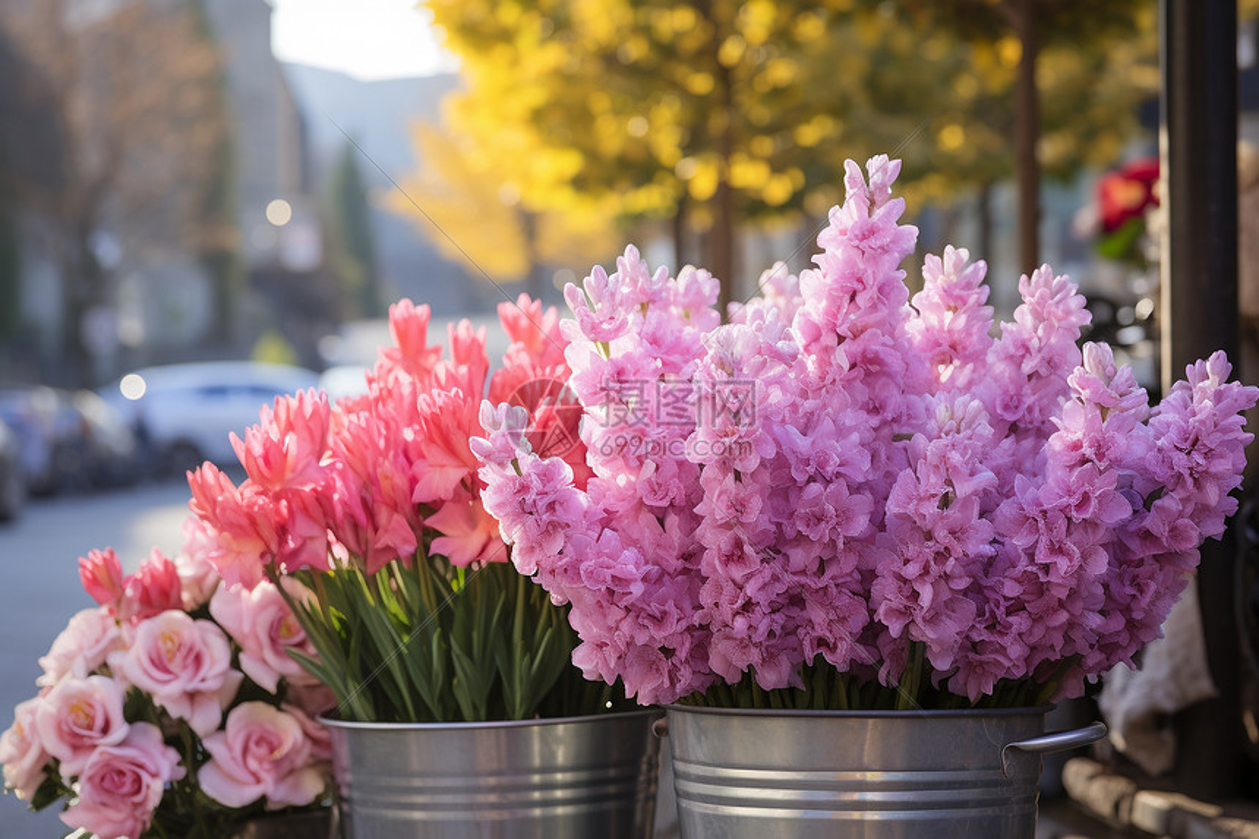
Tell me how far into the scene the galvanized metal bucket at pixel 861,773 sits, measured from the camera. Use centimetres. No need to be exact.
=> 156
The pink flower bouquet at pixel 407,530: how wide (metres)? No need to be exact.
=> 0.31
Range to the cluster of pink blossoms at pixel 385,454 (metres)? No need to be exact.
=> 1.76
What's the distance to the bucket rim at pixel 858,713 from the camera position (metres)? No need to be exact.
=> 1.55
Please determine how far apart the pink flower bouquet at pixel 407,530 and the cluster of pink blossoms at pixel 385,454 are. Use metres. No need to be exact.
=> 0.06
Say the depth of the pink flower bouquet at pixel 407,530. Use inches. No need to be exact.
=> 69
